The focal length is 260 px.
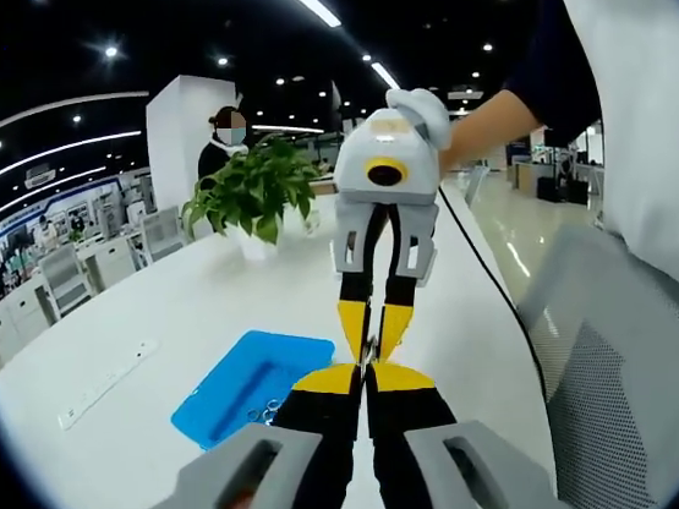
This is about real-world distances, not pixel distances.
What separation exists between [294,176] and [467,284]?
47.4 cm

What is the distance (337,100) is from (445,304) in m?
1.909

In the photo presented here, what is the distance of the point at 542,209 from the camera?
3.695 m

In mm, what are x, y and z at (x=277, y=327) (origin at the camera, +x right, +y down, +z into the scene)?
(-103, 119, 403)

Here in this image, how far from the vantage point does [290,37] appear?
242.2 centimetres

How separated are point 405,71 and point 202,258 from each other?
4.767m

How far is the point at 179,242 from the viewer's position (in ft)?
7.754

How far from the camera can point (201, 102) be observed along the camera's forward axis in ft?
8.666

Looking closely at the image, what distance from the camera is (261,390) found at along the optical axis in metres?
0.271

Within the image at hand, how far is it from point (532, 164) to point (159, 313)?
6.076 m

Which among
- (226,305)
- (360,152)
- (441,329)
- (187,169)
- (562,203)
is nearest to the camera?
(360,152)

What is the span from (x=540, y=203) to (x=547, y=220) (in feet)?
4.011

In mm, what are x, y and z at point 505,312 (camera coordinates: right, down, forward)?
(250, 91, 327)

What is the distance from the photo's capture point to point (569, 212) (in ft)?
10.814

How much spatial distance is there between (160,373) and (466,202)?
50.80 inches

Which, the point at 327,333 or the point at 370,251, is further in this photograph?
the point at 327,333

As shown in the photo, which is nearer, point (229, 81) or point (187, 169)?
point (187, 169)

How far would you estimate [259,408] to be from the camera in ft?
0.806

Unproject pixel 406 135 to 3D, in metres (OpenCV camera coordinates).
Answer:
(0.041, -0.074, 0.144)

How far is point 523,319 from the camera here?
30.7 centimetres

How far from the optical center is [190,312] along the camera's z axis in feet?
1.555

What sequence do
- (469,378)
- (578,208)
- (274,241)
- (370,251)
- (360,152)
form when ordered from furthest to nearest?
(578,208) → (274,241) → (469,378) → (370,251) → (360,152)
